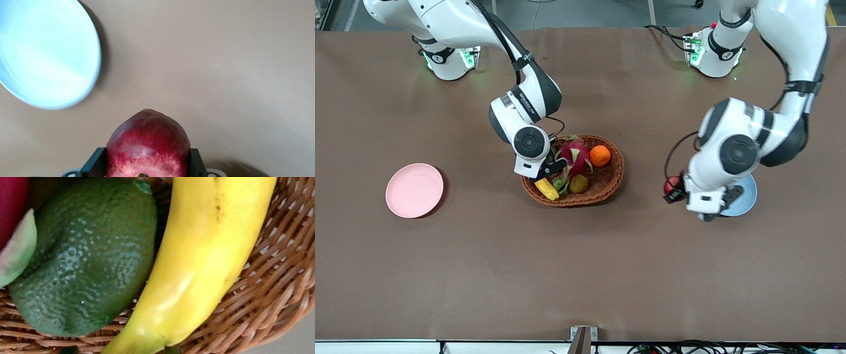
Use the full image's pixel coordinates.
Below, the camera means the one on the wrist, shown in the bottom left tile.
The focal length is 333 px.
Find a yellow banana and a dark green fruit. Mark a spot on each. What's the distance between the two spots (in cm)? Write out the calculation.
Yellow banana: pixel (217, 190), depth ≈ 11.9 cm
Dark green fruit: pixel (88, 253), depth ≈ 13.9 cm
Difference in the image plane ≈ 5.5 cm
Depth difference = 13.9 − 11.9 = 2.0 cm
Total distance = √(difference in the image plane² + depth difference²) = √(5.5² + 2.0²) = 5.9 cm
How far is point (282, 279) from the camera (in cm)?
14.3
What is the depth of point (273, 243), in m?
0.15
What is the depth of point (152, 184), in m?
0.18
